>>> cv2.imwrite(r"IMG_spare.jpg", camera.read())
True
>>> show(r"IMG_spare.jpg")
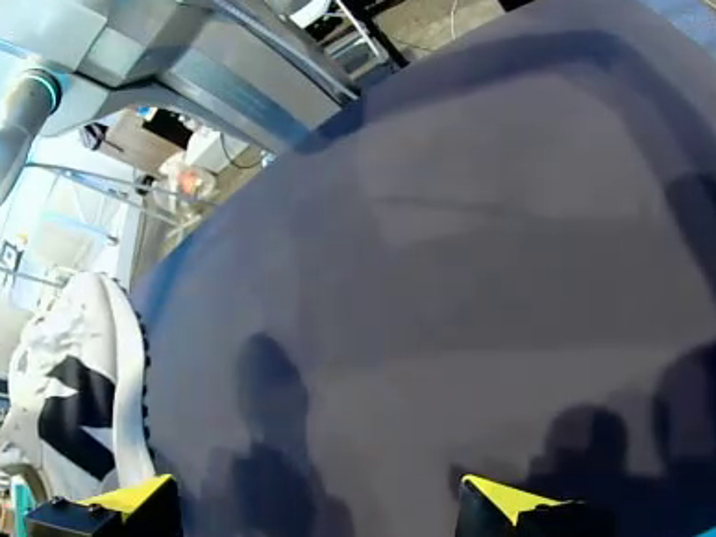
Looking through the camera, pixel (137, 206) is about 275.7 centimeters away.
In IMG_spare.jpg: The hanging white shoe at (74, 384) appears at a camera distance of 21.8 centimeters.
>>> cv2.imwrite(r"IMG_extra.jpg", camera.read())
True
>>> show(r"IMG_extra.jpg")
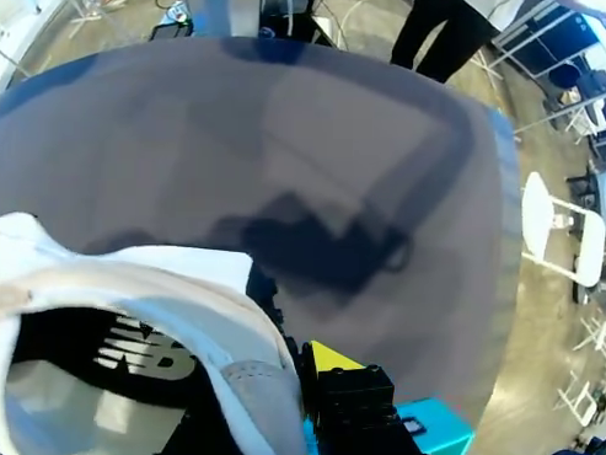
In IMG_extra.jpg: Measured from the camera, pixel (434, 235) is 40.6 centimeters away.
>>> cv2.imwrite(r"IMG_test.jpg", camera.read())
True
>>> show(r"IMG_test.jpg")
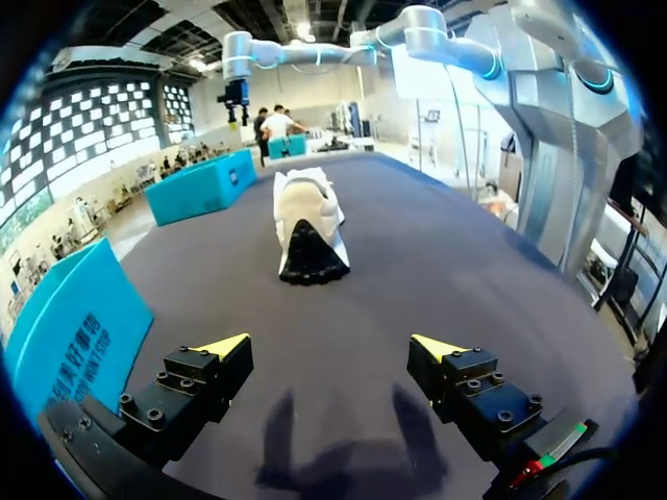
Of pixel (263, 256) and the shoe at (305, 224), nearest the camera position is the shoe at (305, 224).
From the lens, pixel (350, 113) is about 442.7 centimeters away.
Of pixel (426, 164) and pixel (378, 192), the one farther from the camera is pixel (426, 164).
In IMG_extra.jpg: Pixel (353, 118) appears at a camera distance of 39.5 centimeters.
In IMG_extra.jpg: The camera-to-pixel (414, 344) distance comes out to 38.7 centimeters.
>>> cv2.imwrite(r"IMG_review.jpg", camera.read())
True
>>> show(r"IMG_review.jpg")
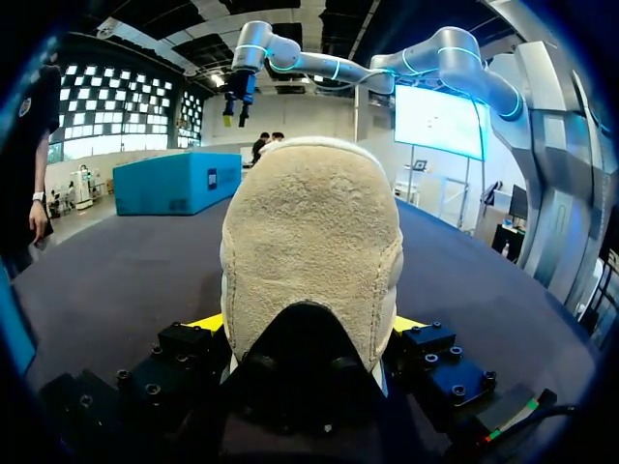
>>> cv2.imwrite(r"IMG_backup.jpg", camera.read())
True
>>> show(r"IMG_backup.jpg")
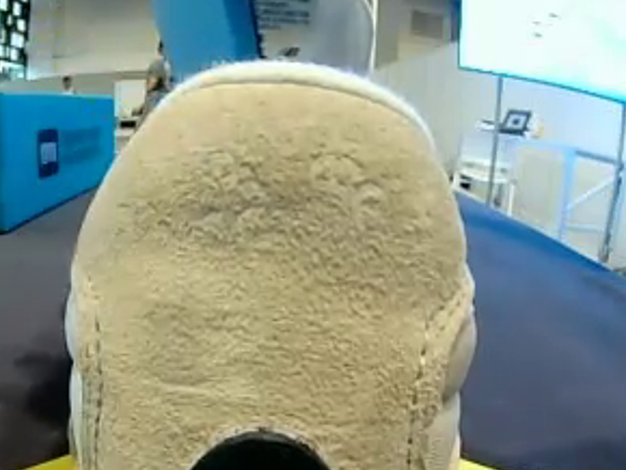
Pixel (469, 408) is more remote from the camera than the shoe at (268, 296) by 11.7 centimeters.
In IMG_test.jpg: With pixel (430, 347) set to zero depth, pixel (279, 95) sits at 510.3 centimeters.
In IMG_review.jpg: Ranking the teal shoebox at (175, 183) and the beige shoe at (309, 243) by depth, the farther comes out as the teal shoebox.
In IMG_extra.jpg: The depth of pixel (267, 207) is 36.2 centimeters.
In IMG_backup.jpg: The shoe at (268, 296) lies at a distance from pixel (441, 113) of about 539.1 centimeters.
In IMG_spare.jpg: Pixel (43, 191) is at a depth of 271.9 centimeters.
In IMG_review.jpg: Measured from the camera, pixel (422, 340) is 6.6 centimeters away.
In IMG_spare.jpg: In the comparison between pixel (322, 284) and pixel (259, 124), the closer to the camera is pixel (322, 284).
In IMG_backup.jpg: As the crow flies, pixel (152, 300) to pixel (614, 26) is 225.8 centimeters.
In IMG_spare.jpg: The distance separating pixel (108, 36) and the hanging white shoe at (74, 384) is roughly 58.6 centimeters.
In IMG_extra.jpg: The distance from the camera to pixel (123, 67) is 33.5 centimeters.
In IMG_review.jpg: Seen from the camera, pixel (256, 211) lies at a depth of 6.9 centimeters.
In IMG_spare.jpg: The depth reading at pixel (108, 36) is 47.3 centimeters.
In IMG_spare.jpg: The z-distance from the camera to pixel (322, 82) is 92.0 centimeters.
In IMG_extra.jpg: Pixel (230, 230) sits 35.1 centimeters from the camera.
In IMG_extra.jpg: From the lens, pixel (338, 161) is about 38.5 centimeters away.
